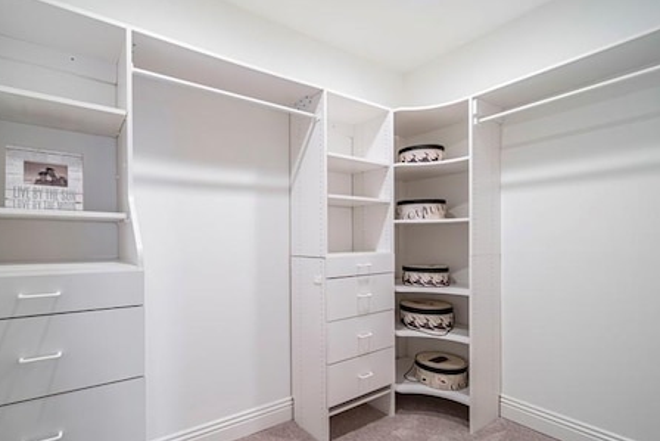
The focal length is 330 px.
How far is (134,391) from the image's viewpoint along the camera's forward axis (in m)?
1.08

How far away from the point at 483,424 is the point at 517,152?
67.2 inches

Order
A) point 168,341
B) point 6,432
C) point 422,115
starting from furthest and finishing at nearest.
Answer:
point 422,115 → point 168,341 → point 6,432

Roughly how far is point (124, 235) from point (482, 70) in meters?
2.44

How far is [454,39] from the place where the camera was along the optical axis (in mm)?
2461

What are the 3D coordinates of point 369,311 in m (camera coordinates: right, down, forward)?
(0.22, 0.57, 2.04)

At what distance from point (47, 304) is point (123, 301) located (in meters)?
0.21

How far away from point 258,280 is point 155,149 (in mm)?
940

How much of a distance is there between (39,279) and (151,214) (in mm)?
715

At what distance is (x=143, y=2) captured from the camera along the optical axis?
1.65 metres

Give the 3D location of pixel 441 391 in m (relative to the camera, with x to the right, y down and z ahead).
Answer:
(0.69, 1.10, 2.14)

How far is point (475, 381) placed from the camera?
205 cm

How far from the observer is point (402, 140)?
9.17 feet

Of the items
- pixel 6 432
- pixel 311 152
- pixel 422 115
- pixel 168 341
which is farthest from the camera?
pixel 422 115

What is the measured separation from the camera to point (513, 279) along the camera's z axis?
225 cm

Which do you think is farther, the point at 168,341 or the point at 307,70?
the point at 307,70

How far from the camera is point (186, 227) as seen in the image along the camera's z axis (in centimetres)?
173

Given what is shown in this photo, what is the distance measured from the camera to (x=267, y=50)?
6.84 ft

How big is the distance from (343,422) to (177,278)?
1380 millimetres

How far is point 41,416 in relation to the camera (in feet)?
3.00

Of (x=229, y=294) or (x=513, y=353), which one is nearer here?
(x=229, y=294)

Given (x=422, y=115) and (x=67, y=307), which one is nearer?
(x=67, y=307)

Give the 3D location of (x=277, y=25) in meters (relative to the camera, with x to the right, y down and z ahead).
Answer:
(-0.36, -1.22, 2.15)
